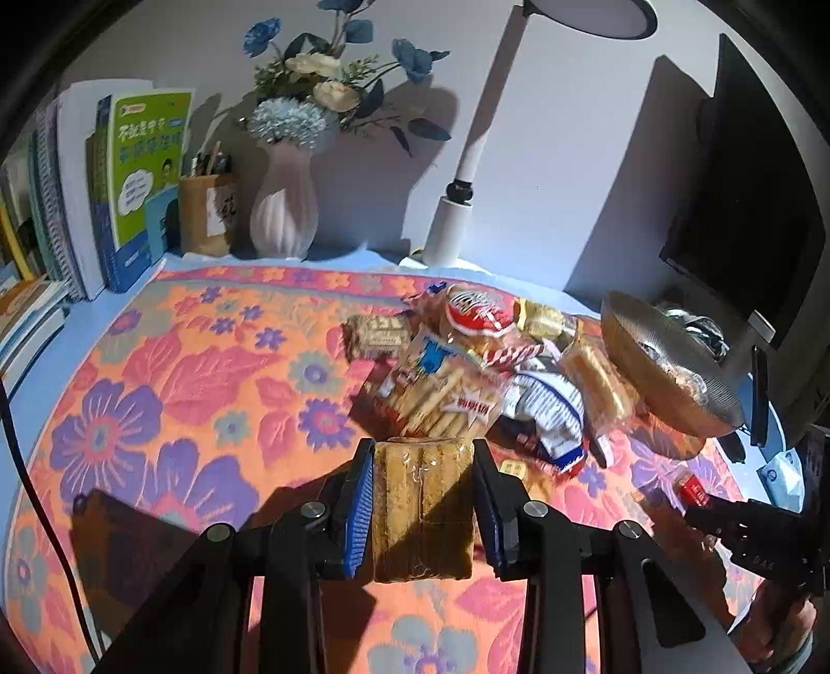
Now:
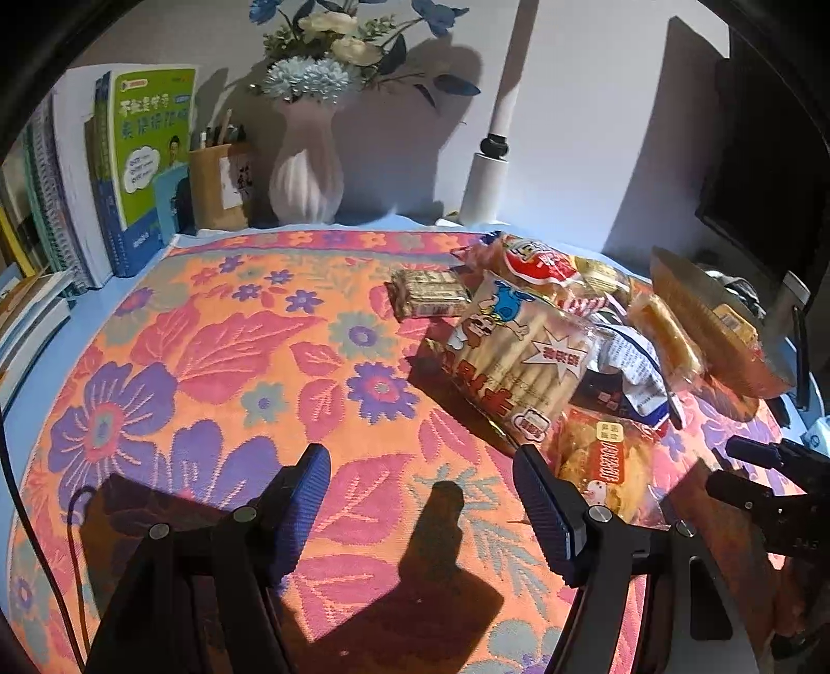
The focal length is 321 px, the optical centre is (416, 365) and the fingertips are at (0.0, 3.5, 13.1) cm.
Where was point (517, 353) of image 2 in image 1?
[435, 402]
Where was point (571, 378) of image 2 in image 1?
[480, 425]
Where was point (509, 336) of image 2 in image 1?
[431, 386]
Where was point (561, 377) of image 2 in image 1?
[470, 423]
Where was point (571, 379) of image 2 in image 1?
[480, 426]
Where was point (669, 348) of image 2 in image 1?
[596, 394]
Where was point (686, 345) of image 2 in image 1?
[612, 392]
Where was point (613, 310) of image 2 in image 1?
[551, 355]
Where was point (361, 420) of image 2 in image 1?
[307, 448]
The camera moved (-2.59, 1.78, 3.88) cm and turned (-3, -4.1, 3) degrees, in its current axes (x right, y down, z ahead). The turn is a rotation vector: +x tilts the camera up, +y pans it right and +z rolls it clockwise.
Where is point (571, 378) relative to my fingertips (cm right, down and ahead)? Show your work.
Match in image 1: (480, 425)
Lens distortion: too large to triangulate
Depth by eye ≈ 15.1 cm
Right of the camera ≈ 8.0 cm
Down from the camera ≈ 0.7 cm
From the fingertips = (right, down, depth) − fingertips = (8.0, 0.7, 15.1) − (0.0, 3.5, 13.1) = (8.0, -2.8, 2.0) cm
Between the fingers? no
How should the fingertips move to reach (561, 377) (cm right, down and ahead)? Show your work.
Match in image 1: (470, 423)
Lens distortion: too large to triangulate
Depth by eye ≈ 15.3 cm
Right of the camera ≈ 7.4 cm
Down from the camera ≈ 0.6 cm
From the fingertips = (right, down, depth) − fingertips = (7.4, 0.6, 15.3) − (0.0, 3.5, 13.1) = (7.4, -2.9, 2.2) cm
Between the fingers? no
